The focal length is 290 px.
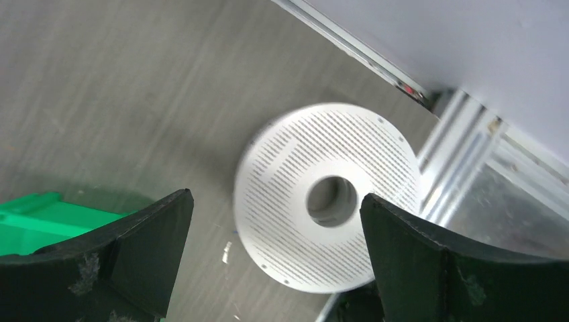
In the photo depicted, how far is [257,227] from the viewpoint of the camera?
11.41 inches

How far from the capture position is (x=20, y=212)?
0.252 m

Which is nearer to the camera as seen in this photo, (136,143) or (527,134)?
(136,143)

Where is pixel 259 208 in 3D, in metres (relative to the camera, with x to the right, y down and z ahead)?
(-0.021, 0.044, 0.287)

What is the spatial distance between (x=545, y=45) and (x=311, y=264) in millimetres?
281

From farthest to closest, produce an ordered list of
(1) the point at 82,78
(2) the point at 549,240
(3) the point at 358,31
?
(2) the point at 549,240
(3) the point at 358,31
(1) the point at 82,78

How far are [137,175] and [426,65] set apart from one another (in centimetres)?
36.9

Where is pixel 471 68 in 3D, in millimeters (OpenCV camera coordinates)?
(209, -106, 315)

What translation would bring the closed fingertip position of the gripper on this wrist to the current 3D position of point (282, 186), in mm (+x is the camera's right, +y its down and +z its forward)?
(5, 4, 139)

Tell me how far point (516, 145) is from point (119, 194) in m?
0.516

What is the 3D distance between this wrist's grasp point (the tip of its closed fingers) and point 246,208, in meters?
0.142

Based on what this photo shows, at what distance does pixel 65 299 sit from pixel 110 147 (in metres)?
0.299

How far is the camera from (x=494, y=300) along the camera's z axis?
0.194 feet

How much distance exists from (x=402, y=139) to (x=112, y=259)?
0.283m

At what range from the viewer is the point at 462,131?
15.04 inches

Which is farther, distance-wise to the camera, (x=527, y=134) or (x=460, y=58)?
(x=527, y=134)

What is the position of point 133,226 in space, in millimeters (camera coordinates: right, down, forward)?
(-50, 21, 97)

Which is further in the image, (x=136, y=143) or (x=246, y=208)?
(x=136, y=143)

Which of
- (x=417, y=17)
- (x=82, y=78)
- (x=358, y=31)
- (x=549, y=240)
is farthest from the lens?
(x=549, y=240)

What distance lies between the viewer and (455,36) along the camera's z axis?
28.0 centimetres

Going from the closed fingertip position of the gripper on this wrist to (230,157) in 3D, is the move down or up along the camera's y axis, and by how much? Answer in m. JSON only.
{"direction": "up", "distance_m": 0.026}

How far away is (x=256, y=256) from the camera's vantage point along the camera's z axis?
293 mm

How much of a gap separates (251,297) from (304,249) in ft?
0.411

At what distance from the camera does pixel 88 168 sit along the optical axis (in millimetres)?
321

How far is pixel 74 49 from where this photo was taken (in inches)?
11.93

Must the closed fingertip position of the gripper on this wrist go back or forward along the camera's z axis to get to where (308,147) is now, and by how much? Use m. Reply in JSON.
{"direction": "forward", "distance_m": 0.137}

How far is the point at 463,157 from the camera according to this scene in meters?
0.386
